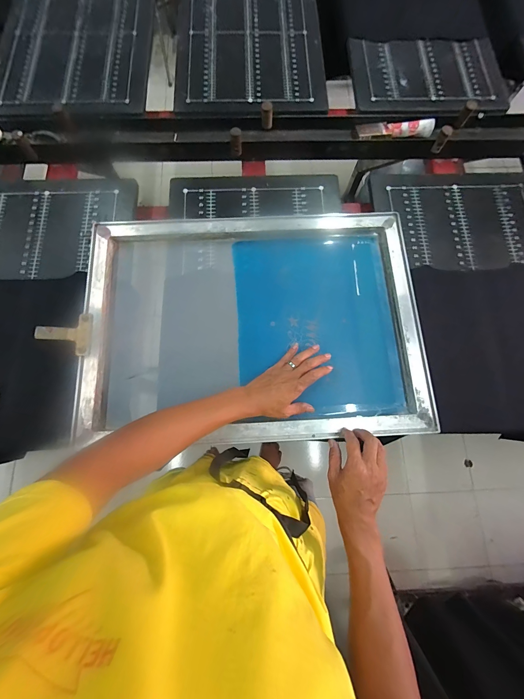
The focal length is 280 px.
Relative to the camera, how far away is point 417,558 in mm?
1086

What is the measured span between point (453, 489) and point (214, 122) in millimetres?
1631

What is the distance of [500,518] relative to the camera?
1.133 meters

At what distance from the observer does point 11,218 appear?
0.607 m

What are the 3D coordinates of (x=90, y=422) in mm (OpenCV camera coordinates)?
(-309, 131, 496)

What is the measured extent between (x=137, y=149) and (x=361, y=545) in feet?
2.944

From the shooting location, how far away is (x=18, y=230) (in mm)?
598

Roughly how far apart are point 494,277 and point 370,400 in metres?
0.390

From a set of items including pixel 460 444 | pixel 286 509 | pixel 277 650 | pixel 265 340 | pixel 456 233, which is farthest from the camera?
pixel 460 444

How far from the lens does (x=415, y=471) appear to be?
3.962 feet

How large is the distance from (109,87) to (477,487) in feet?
6.196

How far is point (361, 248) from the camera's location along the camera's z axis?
1.983ft

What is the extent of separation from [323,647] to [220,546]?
4.53 inches

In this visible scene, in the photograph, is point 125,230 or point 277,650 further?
point 125,230

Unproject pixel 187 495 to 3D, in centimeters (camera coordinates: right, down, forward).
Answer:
(-9.2, 18.0, 34.1)

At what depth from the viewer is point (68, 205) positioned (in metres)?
0.616

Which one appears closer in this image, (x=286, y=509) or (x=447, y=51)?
(x=286, y=509)

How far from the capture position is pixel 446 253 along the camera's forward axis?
620 mm

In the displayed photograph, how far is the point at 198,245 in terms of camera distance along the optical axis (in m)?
0.605

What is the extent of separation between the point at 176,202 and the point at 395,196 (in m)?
0.513

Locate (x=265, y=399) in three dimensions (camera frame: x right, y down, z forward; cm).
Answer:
(0.6, 8.4, 46.7)

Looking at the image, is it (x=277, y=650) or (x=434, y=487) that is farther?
(x=434, y=487)

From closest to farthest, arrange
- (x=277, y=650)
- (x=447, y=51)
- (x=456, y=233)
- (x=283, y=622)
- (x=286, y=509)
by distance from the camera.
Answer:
(x=277, y=650) < (x=283, y=622) < (x=286, y=509) < (x=456, y=233) < (x=447, y=51)
